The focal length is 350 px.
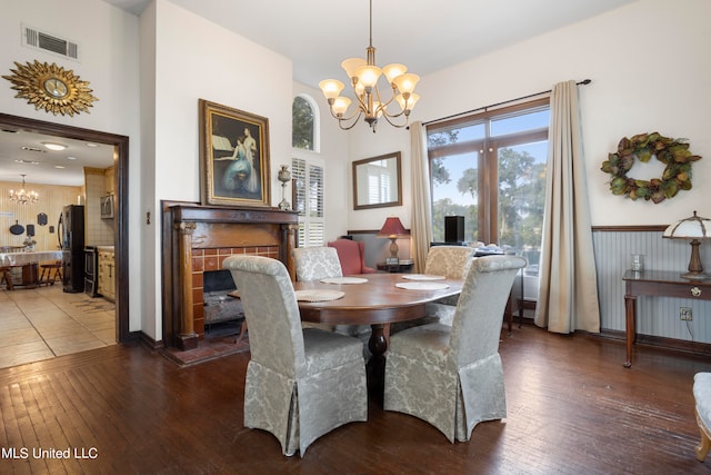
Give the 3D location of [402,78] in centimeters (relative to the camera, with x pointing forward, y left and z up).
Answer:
(249, -33, 112)

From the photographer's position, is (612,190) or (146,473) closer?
(146,473)

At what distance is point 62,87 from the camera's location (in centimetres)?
310

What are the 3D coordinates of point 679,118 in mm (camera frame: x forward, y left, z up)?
(3107, -2851, 1046)

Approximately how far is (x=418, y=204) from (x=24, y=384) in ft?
13.7

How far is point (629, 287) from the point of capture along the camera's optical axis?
2814 millimetres

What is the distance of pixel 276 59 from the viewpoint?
166 inches

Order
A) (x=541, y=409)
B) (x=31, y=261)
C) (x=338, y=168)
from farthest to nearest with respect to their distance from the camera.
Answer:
(x=31, y=261) → (x=338, y=168) → (x=541, y=409)

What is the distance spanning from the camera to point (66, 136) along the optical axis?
124 inches

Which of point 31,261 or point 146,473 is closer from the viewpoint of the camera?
point 146,473

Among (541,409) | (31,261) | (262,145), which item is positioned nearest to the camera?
(541,409)

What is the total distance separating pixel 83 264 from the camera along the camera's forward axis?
6.63 m

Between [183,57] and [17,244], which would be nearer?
[183,57]

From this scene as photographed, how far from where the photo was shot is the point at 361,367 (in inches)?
77.4

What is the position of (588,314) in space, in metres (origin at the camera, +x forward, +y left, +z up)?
(3.53, -2.33, -0.77)

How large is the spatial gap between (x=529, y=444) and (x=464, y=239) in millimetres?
2934

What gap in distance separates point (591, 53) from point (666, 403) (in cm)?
321

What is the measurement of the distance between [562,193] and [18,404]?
15.4 ft

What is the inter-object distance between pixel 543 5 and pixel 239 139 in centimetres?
327

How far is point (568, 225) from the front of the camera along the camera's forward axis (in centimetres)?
356

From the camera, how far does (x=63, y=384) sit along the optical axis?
98.3 inches

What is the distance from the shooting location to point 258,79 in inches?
159

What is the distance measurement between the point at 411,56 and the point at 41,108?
3.77m
